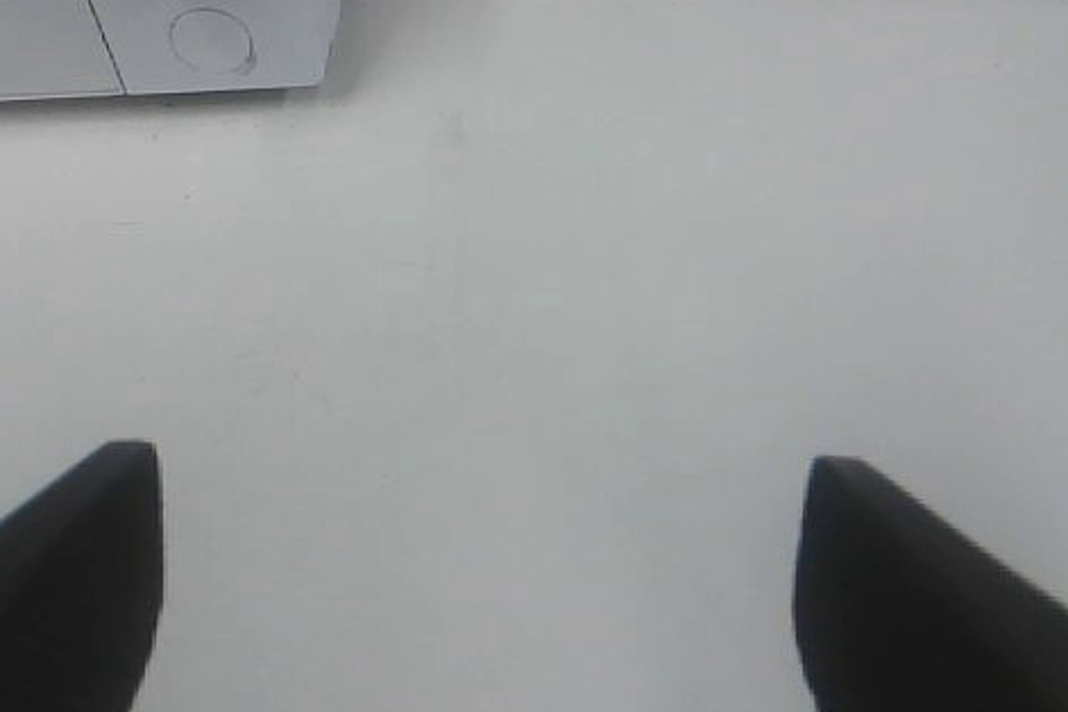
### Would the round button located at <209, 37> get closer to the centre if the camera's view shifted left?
yes

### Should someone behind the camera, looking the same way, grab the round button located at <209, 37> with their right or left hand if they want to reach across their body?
right

